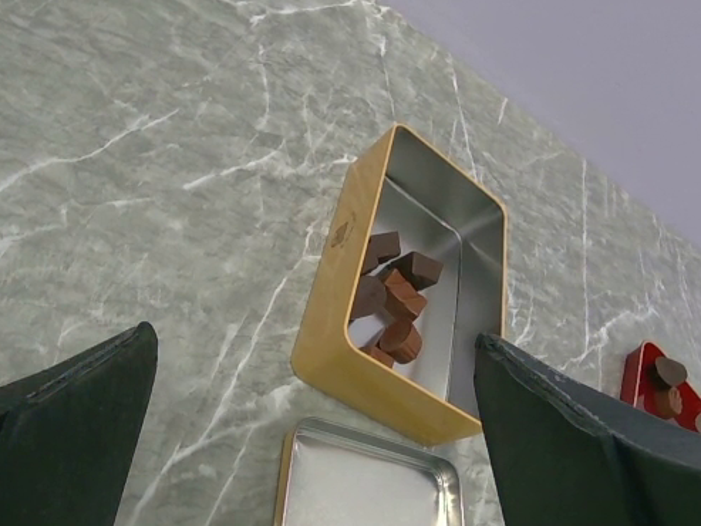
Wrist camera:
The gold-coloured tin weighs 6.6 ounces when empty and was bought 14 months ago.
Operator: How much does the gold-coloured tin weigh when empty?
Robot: The gold-coloured tin weighs 6.6 ounces when empty.
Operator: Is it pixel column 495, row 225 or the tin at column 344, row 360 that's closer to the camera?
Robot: tin at column 344, row 360
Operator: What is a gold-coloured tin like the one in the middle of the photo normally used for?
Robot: Storing sweets or other food
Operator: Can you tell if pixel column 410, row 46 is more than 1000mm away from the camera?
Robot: no
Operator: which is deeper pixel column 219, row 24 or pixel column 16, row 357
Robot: pixel column 219, row 24
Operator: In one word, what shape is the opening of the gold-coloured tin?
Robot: Rectangular
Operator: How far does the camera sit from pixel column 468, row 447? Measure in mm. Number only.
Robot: 366
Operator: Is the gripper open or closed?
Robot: It is open
